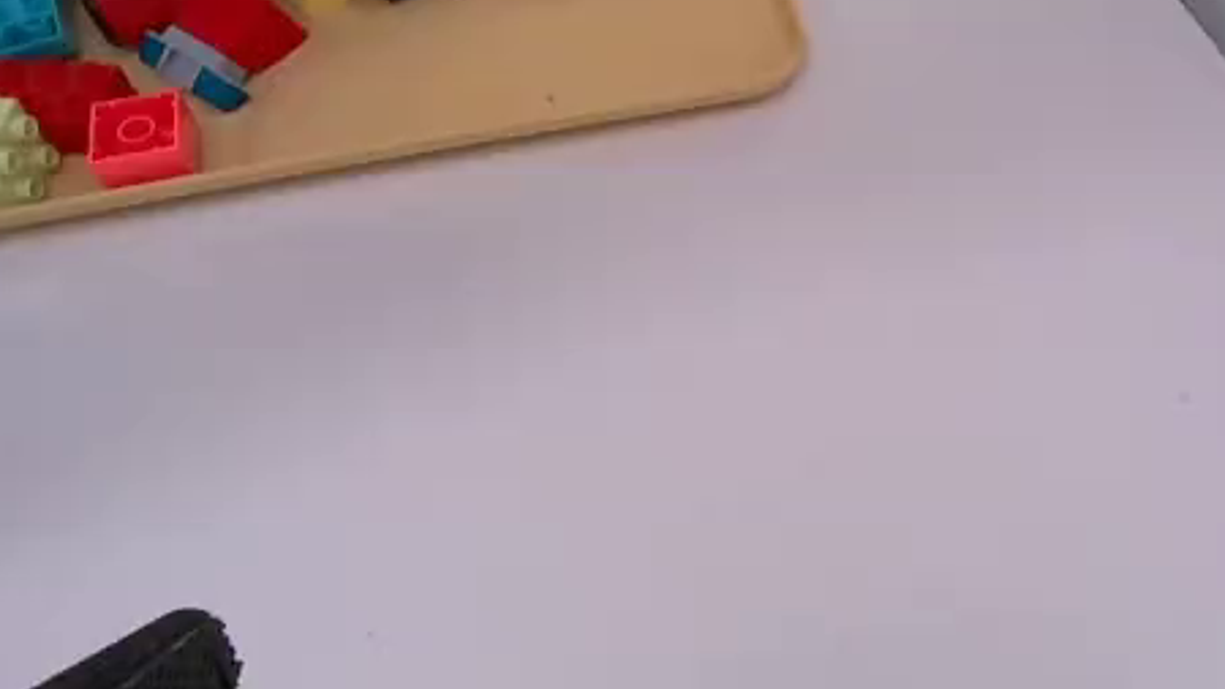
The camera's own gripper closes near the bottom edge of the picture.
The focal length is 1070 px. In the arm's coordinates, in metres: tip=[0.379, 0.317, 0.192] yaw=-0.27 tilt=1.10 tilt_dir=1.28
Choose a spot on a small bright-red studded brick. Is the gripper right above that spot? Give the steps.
Small bright-red studded brick: pixel (142, 140)
Going straight down, the gripper lands: below the picture
Offset right in the picture ≈ -0.216 m
Offset up in the picture ≈ 0.248 m
Picture right, in the arm's axes = (cos(yaw), sin(yaw)) = (cos(-0.27), sin(-0.27)) = (0.964, -0.267)
Picture up, in the arm's axes = (-sin(yaw), cos(yaw)) = (0.267, 0.964)
Move = offset right × picture right + offset up × picture up = -0.216 × (0.964, -0.267) + 0.248 × (0.267, 0.964) = (-0.142, 0.297) m
Goal = tip + move = (0.379, 0.317) + (-0.142, 0.297) = (0.237, 0.614) m
Distance to move = √((-0.142)² + 0.297²) = 0.329 m
Lined up (within 0.02 m)? 0.329 ≥ 0.02, so no
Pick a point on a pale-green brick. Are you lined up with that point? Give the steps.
Pale-green brick: pixel (1, 148)
Going straight down, the gripper lands: below the picture
Offset right in the picture ≈ -0.262 m
Offset up in the picture ≈ 0.239 m
Picture right, in the arm's axes = (cos(yaw), sin(yaw)) = (cos(-0.27), sin(-0.27)) = (0.964, -0.267)
Picture up, in the arm's axes = (-sin(yaw), cos(yaw)) = (0.267, 0.964)
Move = offset right × picture right + offset up × picture up = -0.262 × (0.964, -0.267) + 0.239 × (0.267, 0.964) = (-0.189, 0.300) m
Goal = tip + move = (0.379, 0.317) + (-0.189, 0.300) = (0.190, 0.617) m
Distance to move = √((-0.189)² + 0.300²) = 0.355 m
Lined up (within 0.02 m)? 0.355 ≥ 0.02, so no
